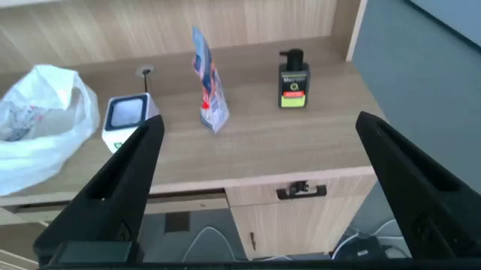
Relative to the camera, the pouch at (211, 86) sits at a depth of 0.47 metres.
The breadth of the bottle at (294, 81) is about 0.06 metres.
The distance from the camera to the bottle at (294, 81) is 0.52 metres.
